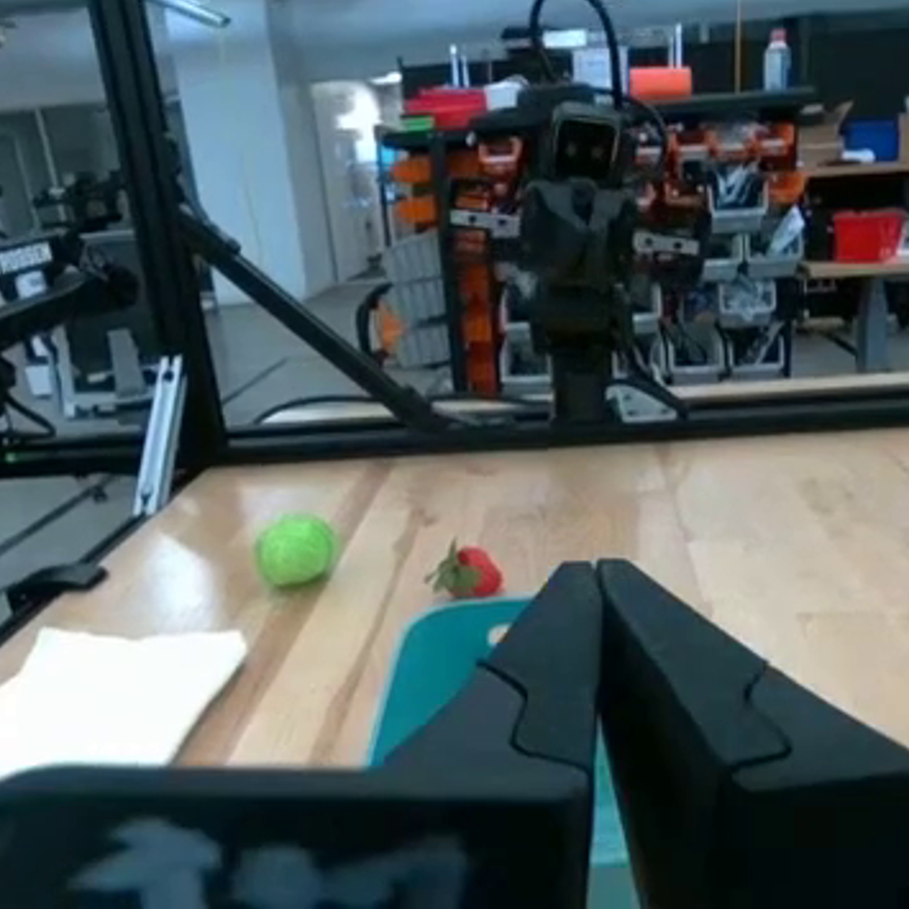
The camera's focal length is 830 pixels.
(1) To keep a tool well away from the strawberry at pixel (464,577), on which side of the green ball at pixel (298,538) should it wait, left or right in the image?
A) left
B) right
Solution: A
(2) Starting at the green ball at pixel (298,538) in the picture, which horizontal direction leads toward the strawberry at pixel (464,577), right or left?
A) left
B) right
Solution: B
